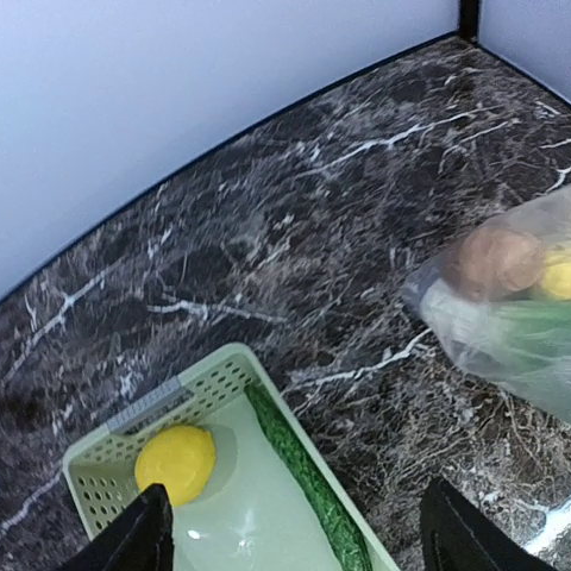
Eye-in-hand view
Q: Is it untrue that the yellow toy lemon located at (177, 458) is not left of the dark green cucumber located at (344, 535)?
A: Yes.
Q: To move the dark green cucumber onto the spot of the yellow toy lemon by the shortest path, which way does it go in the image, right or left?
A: Left.
